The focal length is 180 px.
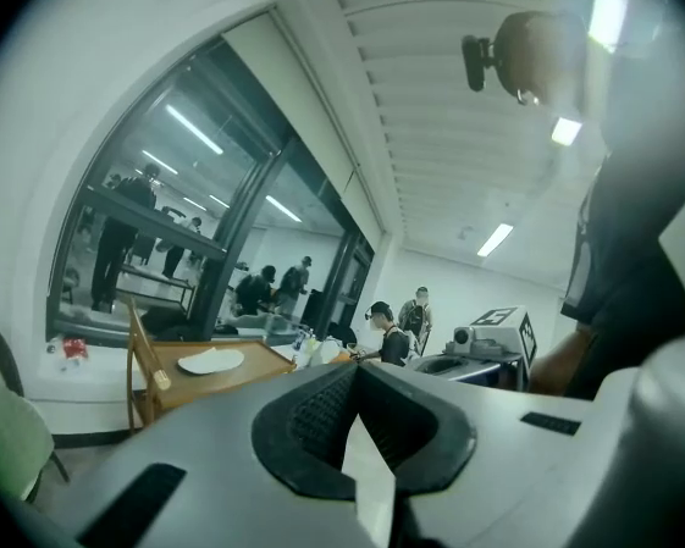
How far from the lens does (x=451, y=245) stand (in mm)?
3601

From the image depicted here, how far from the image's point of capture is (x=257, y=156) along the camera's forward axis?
1145 millimetres

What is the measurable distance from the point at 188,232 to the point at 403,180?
8.487ft

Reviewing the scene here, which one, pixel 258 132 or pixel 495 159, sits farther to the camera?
pixel 495 159

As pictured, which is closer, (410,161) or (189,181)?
(189,181)

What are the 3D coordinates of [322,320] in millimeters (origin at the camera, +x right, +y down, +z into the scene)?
(-281, 662, 2577)

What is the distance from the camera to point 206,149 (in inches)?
33.82

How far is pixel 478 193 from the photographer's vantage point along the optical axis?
1976mm

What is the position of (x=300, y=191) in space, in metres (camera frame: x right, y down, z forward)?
(-0.467, -0.921, 1.923)

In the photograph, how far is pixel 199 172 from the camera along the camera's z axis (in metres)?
0.882

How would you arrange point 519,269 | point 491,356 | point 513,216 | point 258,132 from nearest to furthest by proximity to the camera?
point 491,356
point 258,132
point 513,216
point 519,269

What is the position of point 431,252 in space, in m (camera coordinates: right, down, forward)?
(2.061, -0.511, 3.968)

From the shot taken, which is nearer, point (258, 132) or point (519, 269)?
point (258, 132)

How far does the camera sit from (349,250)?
275.9 centimetres

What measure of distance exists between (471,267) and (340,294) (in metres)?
3.082

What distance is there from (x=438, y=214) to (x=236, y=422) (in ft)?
11.141

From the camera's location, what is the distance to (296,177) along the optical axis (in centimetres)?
177.9

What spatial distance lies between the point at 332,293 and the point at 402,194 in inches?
75.71

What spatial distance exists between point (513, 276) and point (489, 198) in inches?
98.19

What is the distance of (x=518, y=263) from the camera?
2.896 meters

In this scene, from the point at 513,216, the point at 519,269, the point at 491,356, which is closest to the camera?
the point at 491,356

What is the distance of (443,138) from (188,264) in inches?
99.04

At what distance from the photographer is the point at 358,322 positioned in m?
3.314
